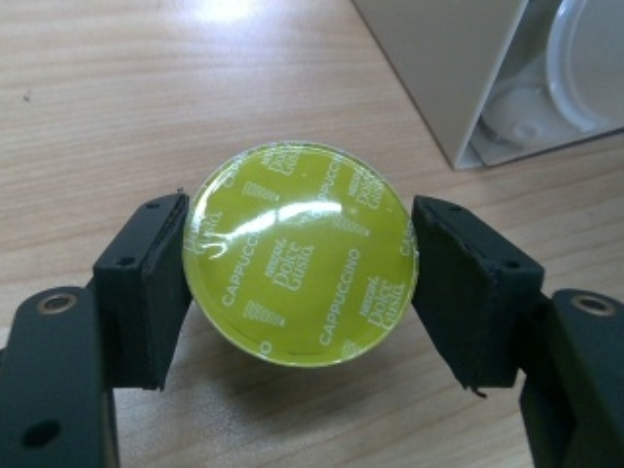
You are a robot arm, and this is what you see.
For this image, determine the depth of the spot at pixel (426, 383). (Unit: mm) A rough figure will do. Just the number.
126

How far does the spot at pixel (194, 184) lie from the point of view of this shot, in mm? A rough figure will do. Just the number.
147

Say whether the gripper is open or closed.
Closed around a capsule.

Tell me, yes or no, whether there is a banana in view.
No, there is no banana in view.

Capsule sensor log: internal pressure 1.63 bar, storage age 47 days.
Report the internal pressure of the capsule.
The capsule's internal pressure is 1.63 bar.

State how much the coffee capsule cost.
I can't tell the capsule's price from the photo.

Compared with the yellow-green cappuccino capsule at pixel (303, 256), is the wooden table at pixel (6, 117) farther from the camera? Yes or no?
yes

